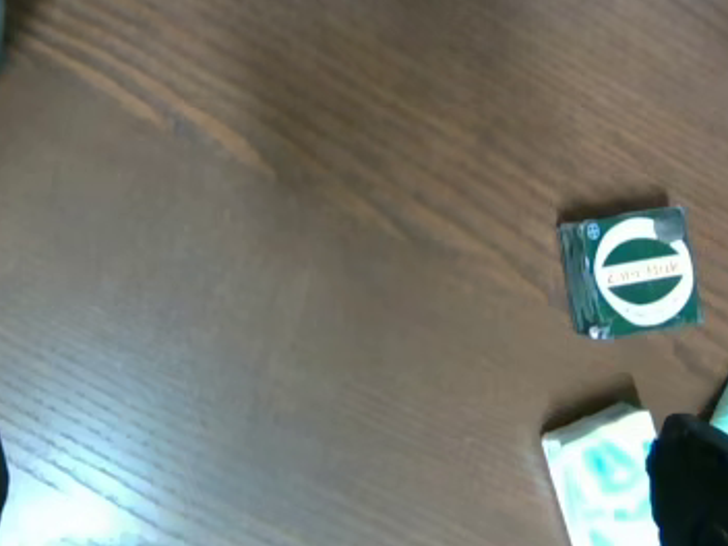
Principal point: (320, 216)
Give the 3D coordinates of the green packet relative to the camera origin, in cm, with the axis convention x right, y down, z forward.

(16.1, 3.3, 34.5)

